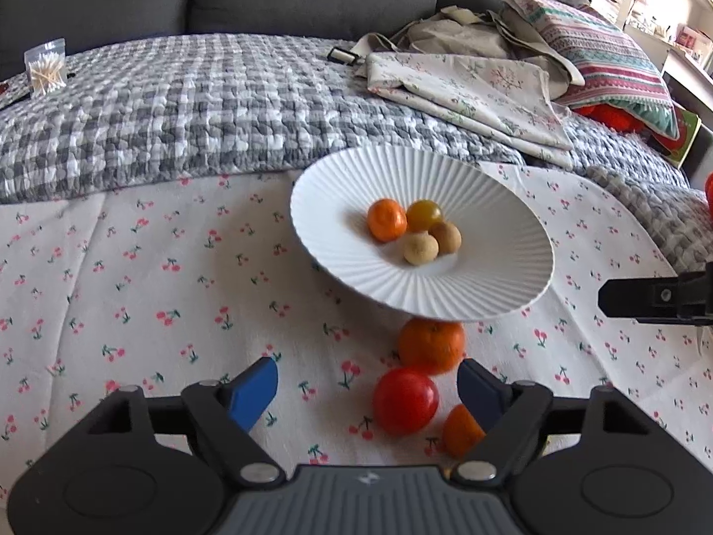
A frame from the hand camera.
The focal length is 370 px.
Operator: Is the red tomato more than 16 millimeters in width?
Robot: yep
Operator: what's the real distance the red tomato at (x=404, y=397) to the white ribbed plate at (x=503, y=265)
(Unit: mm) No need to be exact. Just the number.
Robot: 150
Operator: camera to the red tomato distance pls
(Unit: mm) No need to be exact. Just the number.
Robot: 191
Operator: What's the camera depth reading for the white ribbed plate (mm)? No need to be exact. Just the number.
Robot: 285
